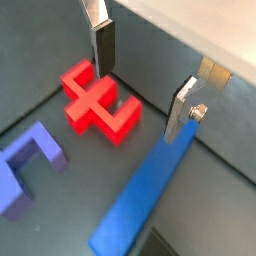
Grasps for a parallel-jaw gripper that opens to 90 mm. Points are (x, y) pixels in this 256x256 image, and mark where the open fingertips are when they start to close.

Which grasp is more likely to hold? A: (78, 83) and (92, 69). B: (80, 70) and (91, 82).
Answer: B

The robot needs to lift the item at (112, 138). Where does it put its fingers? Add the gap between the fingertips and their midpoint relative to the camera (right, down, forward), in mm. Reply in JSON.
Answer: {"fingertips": [[92, 136], [114, 113]], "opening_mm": 55, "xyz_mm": [-39, -6, 286]}

